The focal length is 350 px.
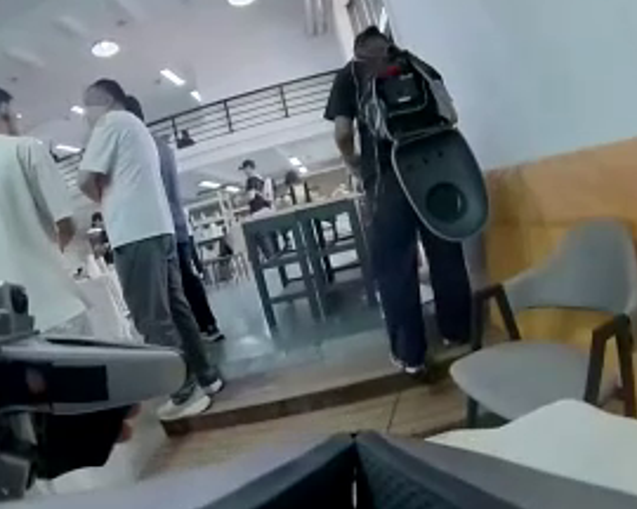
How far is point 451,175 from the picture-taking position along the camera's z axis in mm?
1370

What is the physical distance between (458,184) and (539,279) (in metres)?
0.52

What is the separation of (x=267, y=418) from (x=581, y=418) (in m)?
1.43

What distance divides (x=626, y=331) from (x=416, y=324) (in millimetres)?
967

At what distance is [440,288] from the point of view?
1595mm

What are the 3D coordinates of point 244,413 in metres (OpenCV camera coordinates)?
(-0.364, 0.761, 1.613)

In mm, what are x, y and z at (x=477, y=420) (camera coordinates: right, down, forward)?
(546, 582, 1094)

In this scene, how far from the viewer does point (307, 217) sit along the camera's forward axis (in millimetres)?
2390

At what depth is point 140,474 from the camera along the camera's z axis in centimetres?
138.3

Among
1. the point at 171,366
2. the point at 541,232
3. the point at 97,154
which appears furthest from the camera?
the point at 97,154

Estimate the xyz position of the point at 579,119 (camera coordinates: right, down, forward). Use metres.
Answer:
(0.816, -0.436, 0.917)

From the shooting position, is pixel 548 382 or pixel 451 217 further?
pixel 451 217

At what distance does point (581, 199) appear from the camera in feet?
3.13

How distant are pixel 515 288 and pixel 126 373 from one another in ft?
3.80

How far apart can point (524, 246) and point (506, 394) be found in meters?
0.83

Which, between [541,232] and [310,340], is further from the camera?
[310,340]

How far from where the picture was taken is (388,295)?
154.6cm

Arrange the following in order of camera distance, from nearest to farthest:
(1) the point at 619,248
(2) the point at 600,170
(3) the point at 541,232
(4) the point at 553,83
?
(1) the point at 619,248, (2) the point at 600,170, (4) the point at 553,83, (3) the point at 541,232

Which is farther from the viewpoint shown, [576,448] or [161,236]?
[161,236]

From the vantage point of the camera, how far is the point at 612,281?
0.76 metres

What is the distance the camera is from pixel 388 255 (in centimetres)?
150.9

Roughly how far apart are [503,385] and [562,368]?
0.578ft

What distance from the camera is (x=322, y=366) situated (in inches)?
71.04
